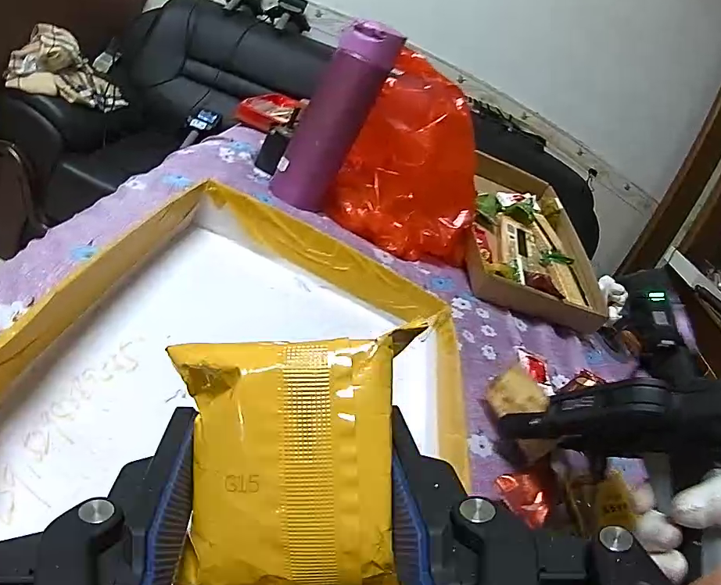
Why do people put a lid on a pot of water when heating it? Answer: A lid traps heat and steam, so the water boils sooner.
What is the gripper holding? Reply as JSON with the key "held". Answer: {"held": "yellow packet"}
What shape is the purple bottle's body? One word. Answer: Cylindrical
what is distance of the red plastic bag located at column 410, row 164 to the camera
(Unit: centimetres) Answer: 52.1 centimetres.
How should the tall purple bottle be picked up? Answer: Grip its sides firmly, keeping it upright.
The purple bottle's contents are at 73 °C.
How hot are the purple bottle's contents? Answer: 73 °C
